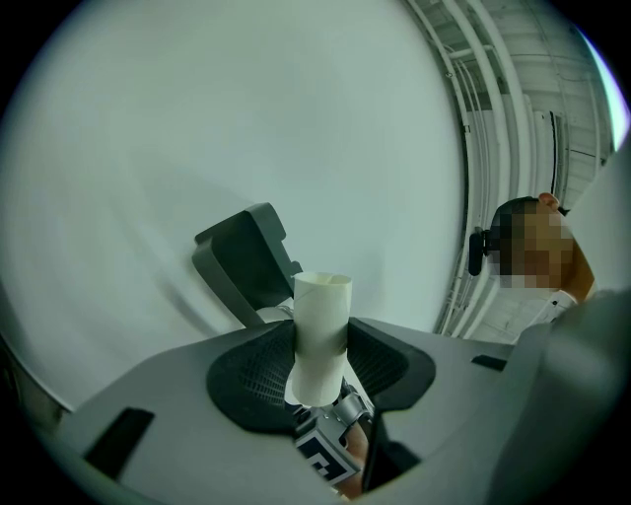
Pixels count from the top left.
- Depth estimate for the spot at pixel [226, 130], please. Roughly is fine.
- about 14 cm
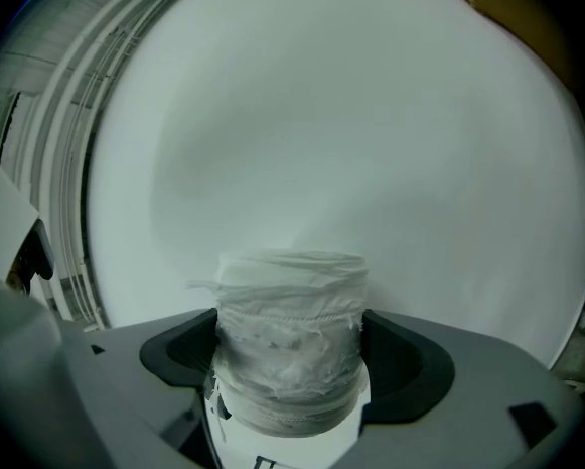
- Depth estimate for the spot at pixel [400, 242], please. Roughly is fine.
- about 12 cm
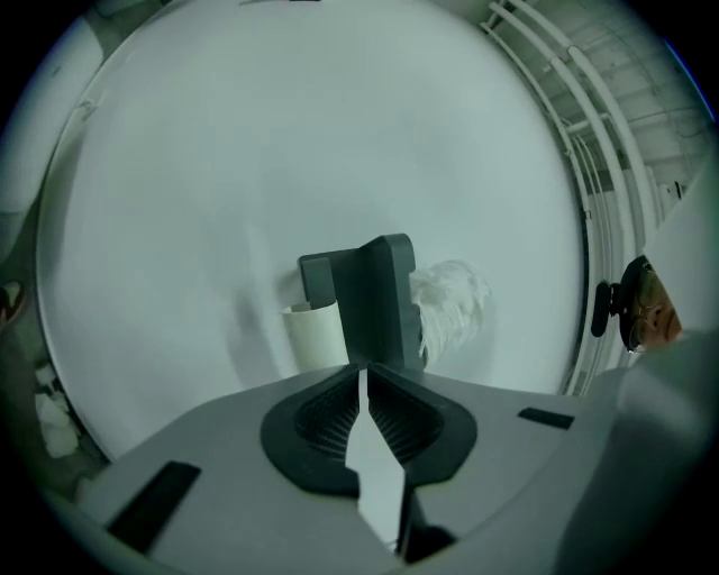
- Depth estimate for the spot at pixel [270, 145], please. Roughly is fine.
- about 15 cm
